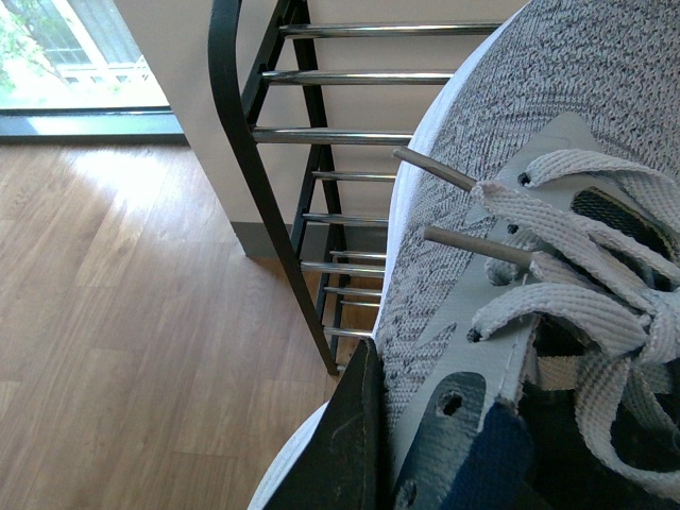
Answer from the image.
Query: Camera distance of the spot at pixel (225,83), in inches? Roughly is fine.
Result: 9 inches
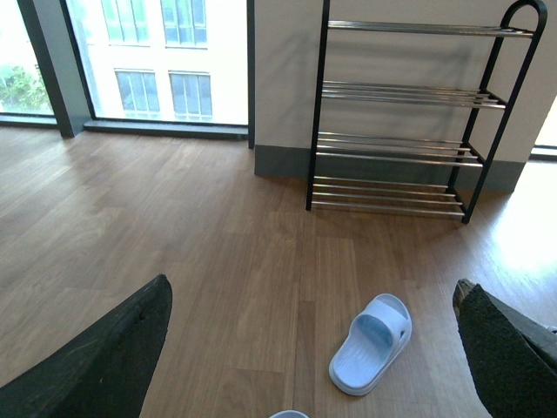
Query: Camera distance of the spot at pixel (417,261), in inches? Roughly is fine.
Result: 35 inches
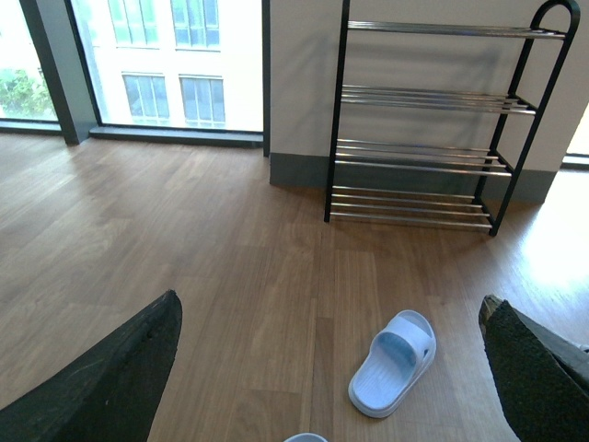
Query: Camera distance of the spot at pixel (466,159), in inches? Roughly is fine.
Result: 44 inches
